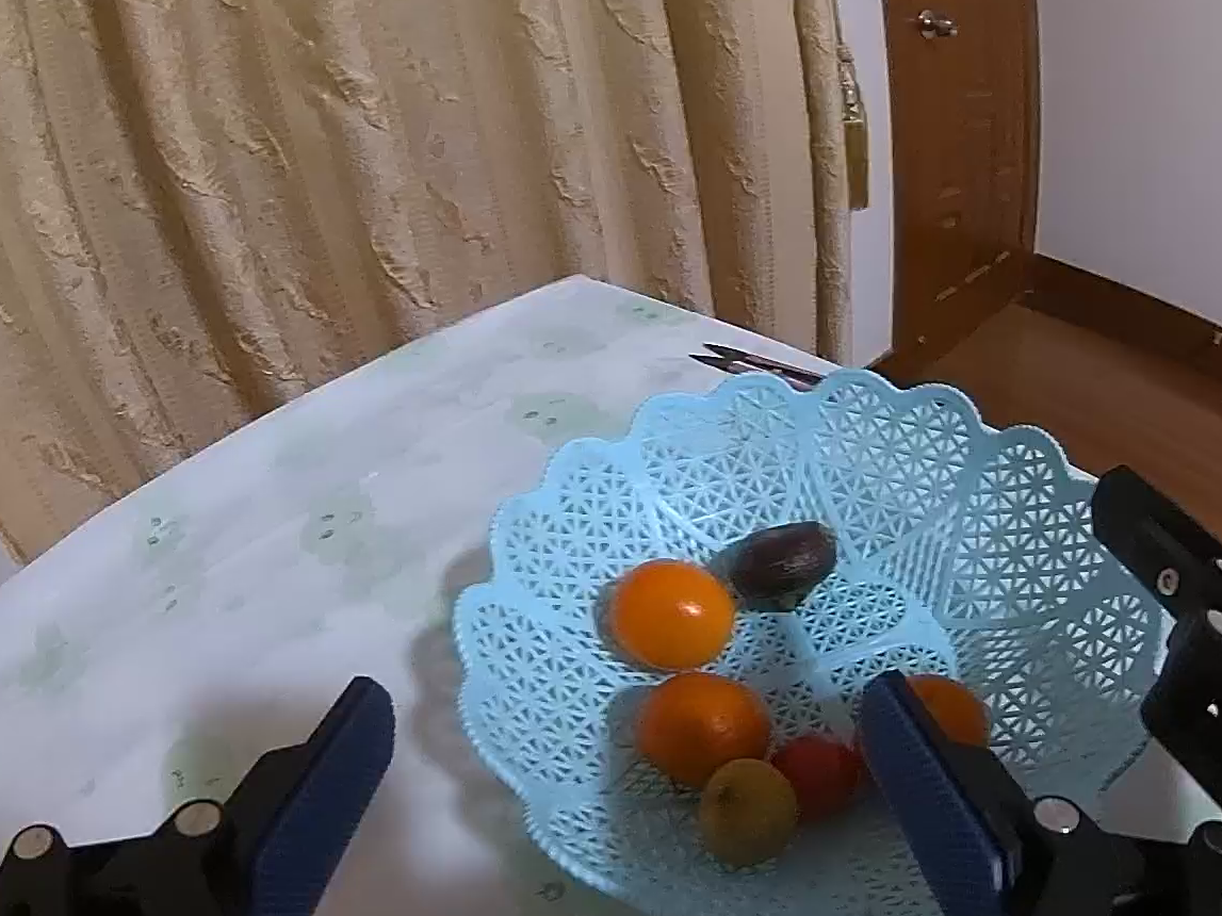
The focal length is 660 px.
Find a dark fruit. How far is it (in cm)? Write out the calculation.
Position in the image: (778, 565)
Edge pixels: (731, 566), (835, 566)
Size in pixels = 835 − 731 = 104 px
Real size ≈ 3.7 cm
Distance = focal length × real size / size in pixels = 660 × 3.7 / 104 = 23.5 cm
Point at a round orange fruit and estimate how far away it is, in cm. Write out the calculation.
Position in the image: (671, 614)
Edge pixels: (609, 605), (732, 625)
Size in pixels = √((732 − 609)² + (625 − 605)²) = 125 px
Real size ≈ 4.1 cm
Distance = focal length × real size / size in pixels = 660 × 4.1 / 125 = 21.6 cm
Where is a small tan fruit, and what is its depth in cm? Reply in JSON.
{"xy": [748, 815], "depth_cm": 14.7}
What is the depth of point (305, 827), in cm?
7.5
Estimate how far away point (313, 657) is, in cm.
26.0
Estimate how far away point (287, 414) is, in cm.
41.1
